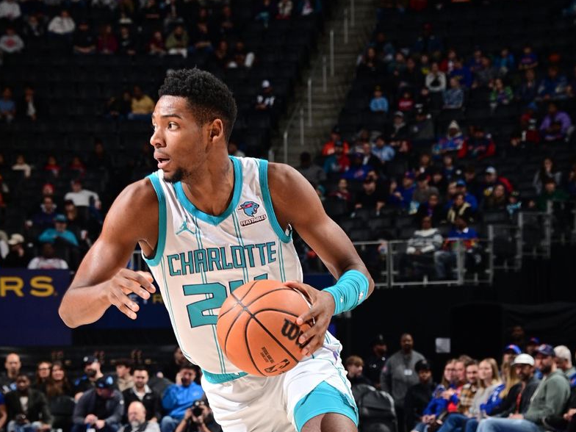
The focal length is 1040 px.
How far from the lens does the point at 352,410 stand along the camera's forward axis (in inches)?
184

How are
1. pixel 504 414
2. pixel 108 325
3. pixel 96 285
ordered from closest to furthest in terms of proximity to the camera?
pixel 96 285
pixel 504 414
pixel 108 325

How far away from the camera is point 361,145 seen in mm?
19737

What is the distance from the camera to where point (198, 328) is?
193 inches

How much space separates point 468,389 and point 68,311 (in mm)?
8750

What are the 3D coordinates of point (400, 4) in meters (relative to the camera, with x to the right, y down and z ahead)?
(2.57, -4.83, 23.73)

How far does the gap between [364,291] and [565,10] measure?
18.7 m

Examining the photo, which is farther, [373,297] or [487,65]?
[487,65]

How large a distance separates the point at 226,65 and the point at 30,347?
9.15 m

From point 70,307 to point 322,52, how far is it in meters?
19.7

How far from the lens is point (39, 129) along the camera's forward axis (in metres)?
20.8

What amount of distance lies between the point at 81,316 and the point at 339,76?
19323 mm

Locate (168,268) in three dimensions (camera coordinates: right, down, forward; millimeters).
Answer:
(-561, 247, 4890)

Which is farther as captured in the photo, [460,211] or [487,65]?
[487,65]

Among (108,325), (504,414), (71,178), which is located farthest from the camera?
(71,178)

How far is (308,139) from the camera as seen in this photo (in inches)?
870

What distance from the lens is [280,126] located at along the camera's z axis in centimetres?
2194

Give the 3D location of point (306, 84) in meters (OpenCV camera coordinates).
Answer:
(0.40, -2.91, 23.07)

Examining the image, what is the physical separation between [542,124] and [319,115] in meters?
5.35

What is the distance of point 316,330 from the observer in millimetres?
4183

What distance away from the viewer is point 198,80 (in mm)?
4769

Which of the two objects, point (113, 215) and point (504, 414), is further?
point (504, 414)

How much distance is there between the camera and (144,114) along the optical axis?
20732mm
